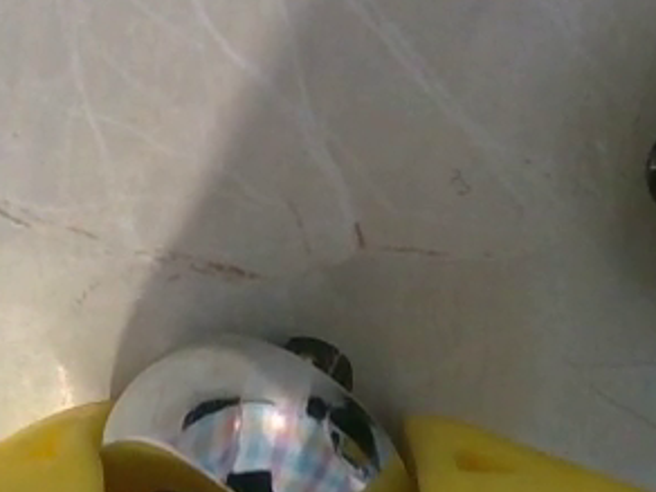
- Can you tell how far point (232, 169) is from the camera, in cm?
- 8.2cm
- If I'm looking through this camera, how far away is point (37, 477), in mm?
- 77mm
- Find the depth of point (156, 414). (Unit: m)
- 0.079m
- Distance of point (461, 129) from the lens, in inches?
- 3.3in
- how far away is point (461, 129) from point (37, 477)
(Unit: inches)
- 1.9in
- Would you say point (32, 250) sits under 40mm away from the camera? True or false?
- false
